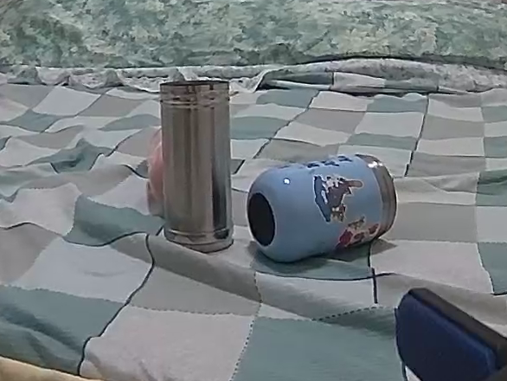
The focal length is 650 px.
A cursor meant for the blue printed cup at (320, 206) was placed on the steel cup at (195, 162) by mistake. Which direction, as seen in this photo, corrects it: left or right? Return JSON. Answer: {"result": "right"}
Suppose the steel cup at (195, 162) gets carried past the blue printed cup at (320, 206) to its far side. Would it go left or right across the image? Return JSON. Answer: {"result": "right"}
